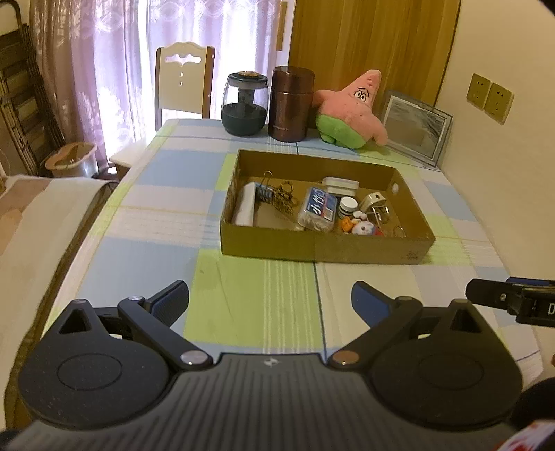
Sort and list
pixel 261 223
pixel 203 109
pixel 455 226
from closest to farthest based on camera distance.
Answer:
pixel 261 223
pixel 455 226
pixel 203 109

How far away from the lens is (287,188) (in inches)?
20.43

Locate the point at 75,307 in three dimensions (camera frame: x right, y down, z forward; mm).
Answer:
(-74, 33, 73)

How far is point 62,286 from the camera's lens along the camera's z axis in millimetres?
292

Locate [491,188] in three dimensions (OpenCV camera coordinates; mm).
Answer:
(553, -81, 469)

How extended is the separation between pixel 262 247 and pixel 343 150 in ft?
1.443

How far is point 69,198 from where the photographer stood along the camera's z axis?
807mm

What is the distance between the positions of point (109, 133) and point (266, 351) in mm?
1933

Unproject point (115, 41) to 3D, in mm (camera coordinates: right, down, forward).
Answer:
(-984, -1139, 1125)

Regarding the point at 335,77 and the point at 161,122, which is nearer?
the point at 335,77

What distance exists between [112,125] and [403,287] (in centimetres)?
196.3

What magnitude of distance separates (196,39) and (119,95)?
652mm

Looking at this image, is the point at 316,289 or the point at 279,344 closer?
the point at 279,344

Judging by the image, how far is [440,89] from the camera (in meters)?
0.639

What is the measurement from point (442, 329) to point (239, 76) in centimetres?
67.0

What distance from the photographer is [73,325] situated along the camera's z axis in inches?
2.72

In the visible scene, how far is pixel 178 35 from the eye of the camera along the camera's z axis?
118.3 cm

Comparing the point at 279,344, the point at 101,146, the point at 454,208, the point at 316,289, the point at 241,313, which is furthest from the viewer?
the point at 101,146

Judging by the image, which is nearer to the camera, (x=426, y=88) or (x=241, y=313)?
(x=241, y=313)

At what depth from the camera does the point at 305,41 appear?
22.97 inches

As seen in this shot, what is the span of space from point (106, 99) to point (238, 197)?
1.637m

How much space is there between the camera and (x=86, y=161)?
149.5 centimetres

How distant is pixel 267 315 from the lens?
12.61 inches
